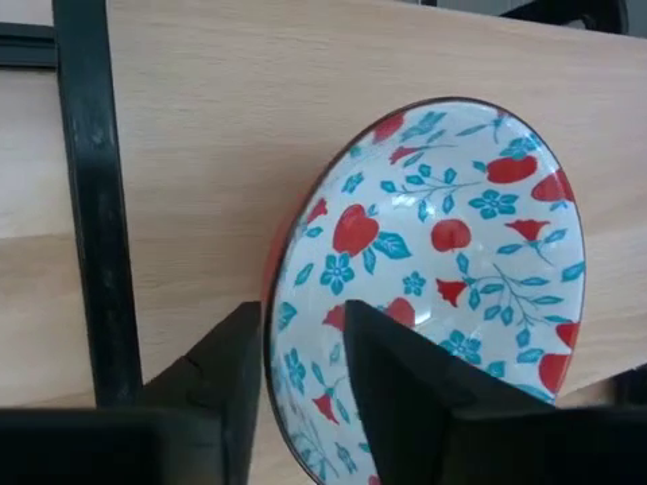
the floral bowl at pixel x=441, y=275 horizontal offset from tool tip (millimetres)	52 right
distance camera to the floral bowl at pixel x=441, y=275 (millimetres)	155
